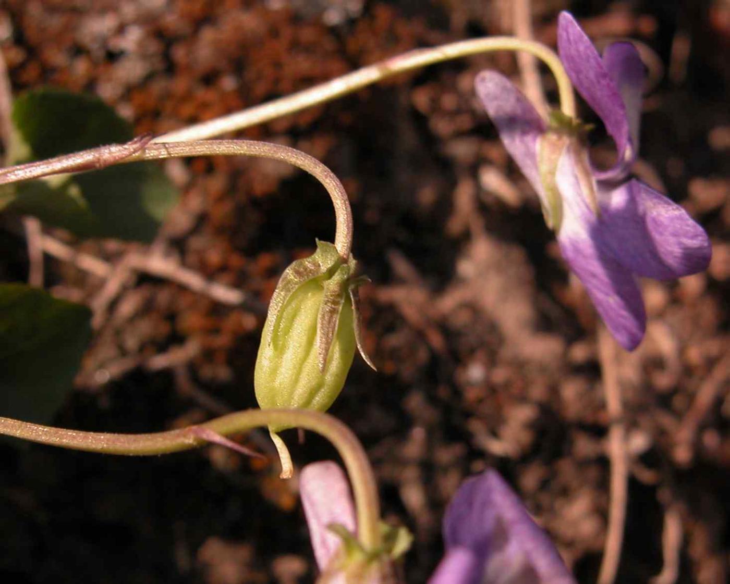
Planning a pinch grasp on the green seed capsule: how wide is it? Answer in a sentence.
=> The physical width of the green seed capsule comes out to 0.2 in.
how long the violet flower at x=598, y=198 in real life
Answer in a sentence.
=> Physically, the violet flower at x=598, y=198 is about 0.7 in in length.
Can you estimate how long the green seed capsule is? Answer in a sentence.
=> In the real world, the longest dimension of the green seed capsule is about 0.4 in.
